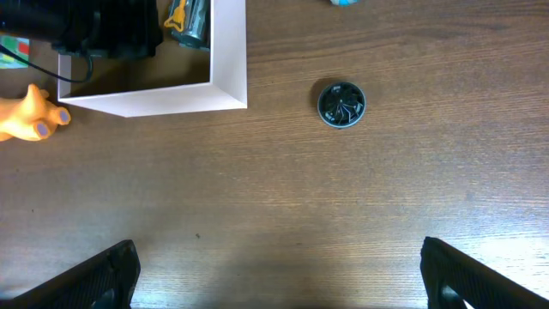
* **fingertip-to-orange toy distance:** 44 cm
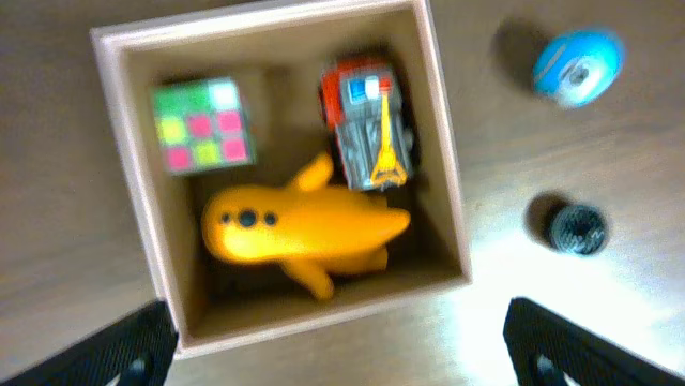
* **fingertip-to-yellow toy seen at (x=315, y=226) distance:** 15 cm
